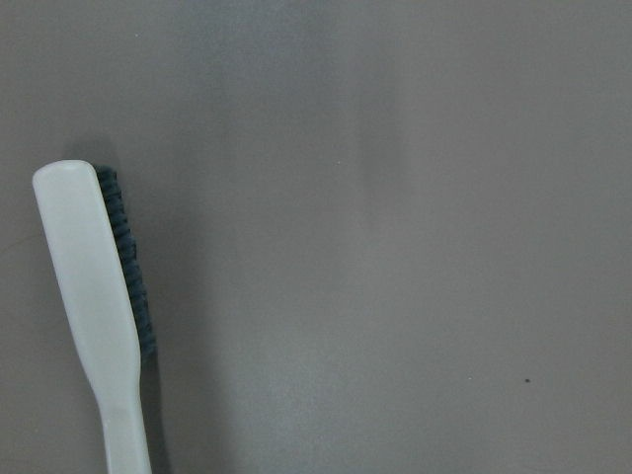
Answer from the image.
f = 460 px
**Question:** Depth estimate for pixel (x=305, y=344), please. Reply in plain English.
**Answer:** Looks like 34.8cm.

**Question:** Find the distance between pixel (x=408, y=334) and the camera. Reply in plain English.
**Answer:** I'd estimate 35.5cm.

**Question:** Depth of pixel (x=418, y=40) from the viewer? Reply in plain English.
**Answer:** Pixel (x=418, y=40) sits about 35.0cm away.

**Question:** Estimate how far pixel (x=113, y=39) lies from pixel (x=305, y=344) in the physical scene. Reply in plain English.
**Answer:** That's roughly 26.6cm.

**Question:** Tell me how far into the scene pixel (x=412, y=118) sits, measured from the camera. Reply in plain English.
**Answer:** 35.1cm from the camera.

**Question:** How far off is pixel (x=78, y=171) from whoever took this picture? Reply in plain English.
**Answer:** 28.4cm.

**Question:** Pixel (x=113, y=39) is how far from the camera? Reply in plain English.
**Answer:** I'd say 33.2cm.

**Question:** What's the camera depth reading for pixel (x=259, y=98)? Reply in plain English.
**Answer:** I'd say 34.1cm.

